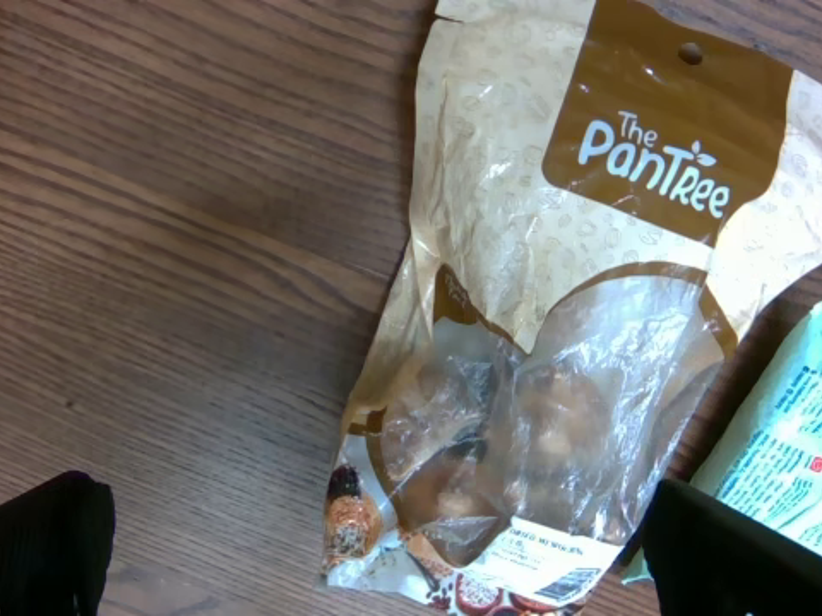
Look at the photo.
Prompt: With respect to the green packet at pixel 809,464, does a rightward slide of the gripper in the camera image move it away from it or toward it?
Response: toward it

Prompt: If the camera panned right, would the brown snack bag at pixel 646,168's distance from the centre of the view grow?
Response: no

Prompt: Which side of the frame should the arm head for if it wants to avoid the brown snack bag at pixel 646,168: right or left?
Response: left

